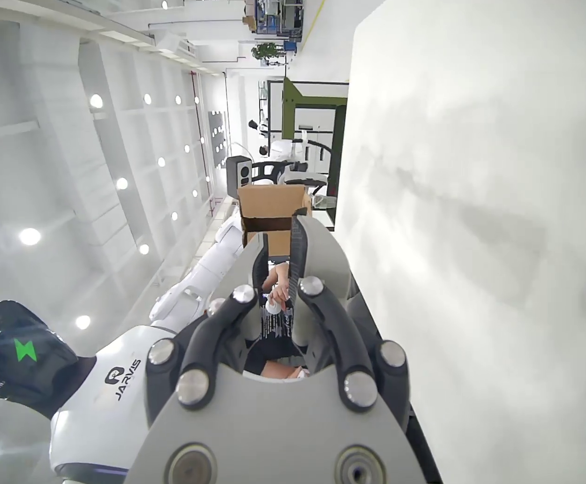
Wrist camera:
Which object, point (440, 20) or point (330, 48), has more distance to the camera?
Point (330, 48)
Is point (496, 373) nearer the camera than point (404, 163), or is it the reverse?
Point (496, 373)
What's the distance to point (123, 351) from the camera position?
About 17.1 in
